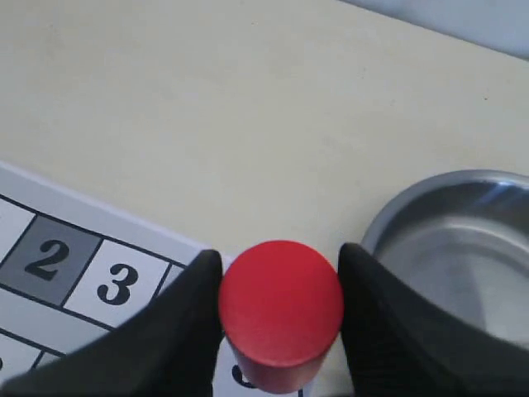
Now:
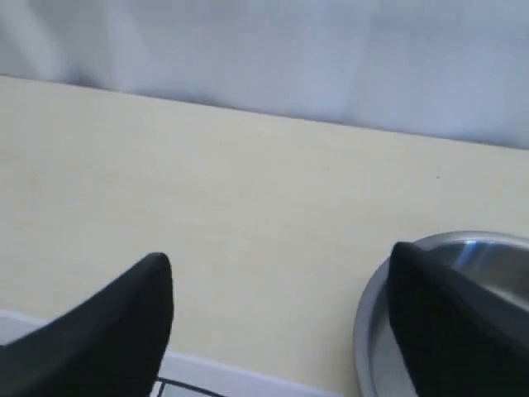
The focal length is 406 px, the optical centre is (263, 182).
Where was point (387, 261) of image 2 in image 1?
[405, 192]
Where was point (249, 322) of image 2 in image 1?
[255, 222]
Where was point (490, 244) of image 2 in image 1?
[524, 190]
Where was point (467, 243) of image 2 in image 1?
[499, 184]
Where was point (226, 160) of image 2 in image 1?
[257, 41]
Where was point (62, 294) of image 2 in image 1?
[76, 165]
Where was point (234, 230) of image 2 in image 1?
[254, 124]
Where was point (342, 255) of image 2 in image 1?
[362, 169]
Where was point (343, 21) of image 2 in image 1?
out of view
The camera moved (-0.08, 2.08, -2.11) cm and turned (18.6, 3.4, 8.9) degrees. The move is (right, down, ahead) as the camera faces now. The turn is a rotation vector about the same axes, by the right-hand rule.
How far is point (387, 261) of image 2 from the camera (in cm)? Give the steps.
Same point in image 1: (405, 192)
Lens distortion: small
Corrected for the turn = (405, 192) rotated by (-18.6, -3.4, -8.9) degrees = (396, 306)
Shift in y = 306 - 261 = 45 px
Pixels from centre = 306 - 182 = 124 px
Depth = (focal length · move down - pixels from centre · move ahead) / shift = (406 · 2.08 - 124 · (-2.11)) / 45 = (844.48 - (-261.64)) / 45 = 1106.12 / 45 = 24.6 cm
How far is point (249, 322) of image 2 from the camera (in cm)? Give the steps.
Same point in image 1: (255, 222)
Lens distortion: small
Corrected for the turn = (255, 222) rotated by (-18.6, -3.4, -8.9) degrees = (247, 367)
Shift in y = 367 - 322 = 45 px
Pixels from centre = 367 - 182 = 185 px
Depth = (focal length · move down - pixels from centre · move ahead) / shift = (406 · 2.08 - 185 · (-2.11)) / 45 = (844.48 - (-390.35)) / 45 = 1234.83 / 45 = 27.4 cm
